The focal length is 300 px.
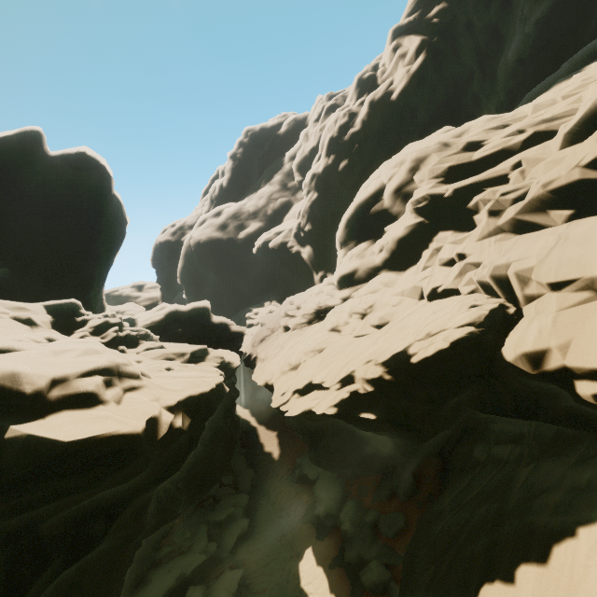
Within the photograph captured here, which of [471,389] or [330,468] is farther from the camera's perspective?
[330,468]

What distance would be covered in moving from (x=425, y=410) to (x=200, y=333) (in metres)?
23.6

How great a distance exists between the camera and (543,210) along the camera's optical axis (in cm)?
1333

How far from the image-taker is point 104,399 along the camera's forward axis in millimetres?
6633

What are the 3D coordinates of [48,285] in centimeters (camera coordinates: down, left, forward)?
(-139, 2772, 3303)

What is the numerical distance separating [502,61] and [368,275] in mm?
38629

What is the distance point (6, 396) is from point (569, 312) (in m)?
14.1

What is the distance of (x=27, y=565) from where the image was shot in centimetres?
616

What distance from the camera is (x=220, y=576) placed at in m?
17.3

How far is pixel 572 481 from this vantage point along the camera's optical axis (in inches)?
375

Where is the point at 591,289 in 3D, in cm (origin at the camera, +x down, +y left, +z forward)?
(-27, -878, 893)

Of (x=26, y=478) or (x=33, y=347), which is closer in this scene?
(x=26, y=478)

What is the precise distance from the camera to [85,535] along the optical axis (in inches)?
300

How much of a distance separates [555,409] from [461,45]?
143ft

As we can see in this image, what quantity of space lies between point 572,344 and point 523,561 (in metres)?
5.87

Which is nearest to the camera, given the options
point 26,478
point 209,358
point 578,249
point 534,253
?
point 26,478

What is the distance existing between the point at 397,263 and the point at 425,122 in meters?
25.3

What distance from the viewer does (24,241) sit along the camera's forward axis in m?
31.7

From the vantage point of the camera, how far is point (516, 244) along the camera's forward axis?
43.4 ft

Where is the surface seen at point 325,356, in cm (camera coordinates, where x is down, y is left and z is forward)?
(374, -171, 1916)

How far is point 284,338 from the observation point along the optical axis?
27.3 m

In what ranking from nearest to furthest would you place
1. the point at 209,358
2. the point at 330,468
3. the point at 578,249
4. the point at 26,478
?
the point at 26,478 → the point at 578,249 → the point at 209,358 → the point at 330,468
